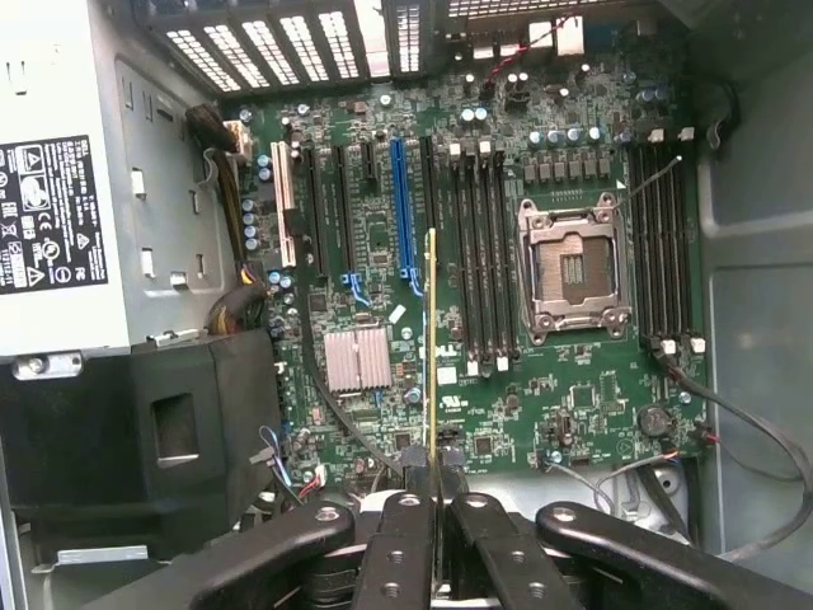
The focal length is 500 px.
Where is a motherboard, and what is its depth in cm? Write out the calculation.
Location: (546, 168)
Edge pixels: (455, 66), (502, 471)
Apparent size = √((502 - 455)² + (471 - 66)²) = 408 px
Actual size ≈ 29.0 cm
Distance from the camera = focal length · actual size / apparent size = 500 · 29.0 / 408 = 35.5 cm
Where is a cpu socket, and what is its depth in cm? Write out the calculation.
Location: (572, 259)
Edge pixels: (568, 210), (578, 328)
Apparent size = √((578 - 568)² + (328 - 210)²) = 118 px
Actual size ≈ 8.3 cm
Distance from the camera = focal length · actual size / apparent size = 500 · 8.3 / 118 = 35.2 cm
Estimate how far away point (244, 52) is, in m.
0.29
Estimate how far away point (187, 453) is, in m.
0.24
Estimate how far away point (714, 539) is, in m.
0.37
